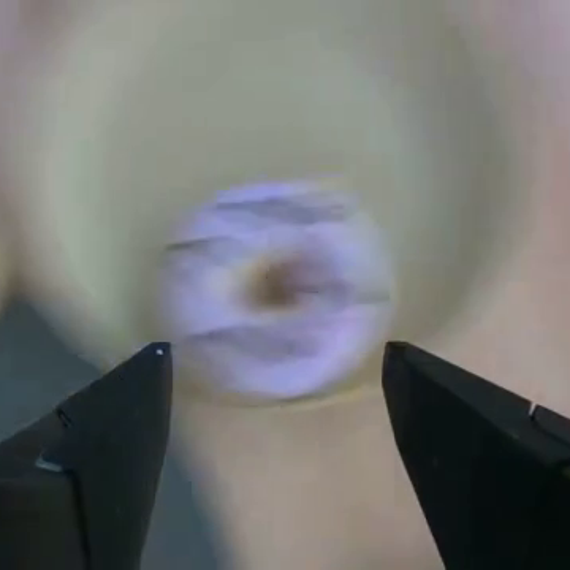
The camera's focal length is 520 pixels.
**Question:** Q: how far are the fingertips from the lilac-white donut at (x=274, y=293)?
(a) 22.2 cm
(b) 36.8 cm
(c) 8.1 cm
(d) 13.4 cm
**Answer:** c

